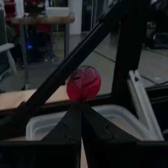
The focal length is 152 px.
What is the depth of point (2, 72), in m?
1.585
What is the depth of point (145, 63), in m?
3.131
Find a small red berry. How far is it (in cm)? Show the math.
Position in the image: (84, 83)
Edge pixels: (67, 83), (101, 83)
Size in pixels = 101 - 67 = 34 px
Actual size ≈ 2.4 cm
Depth = focal length × actual size / size in pixels = 152 × 2.4 / 34 = 10.7 cm
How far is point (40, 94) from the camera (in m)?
0.264
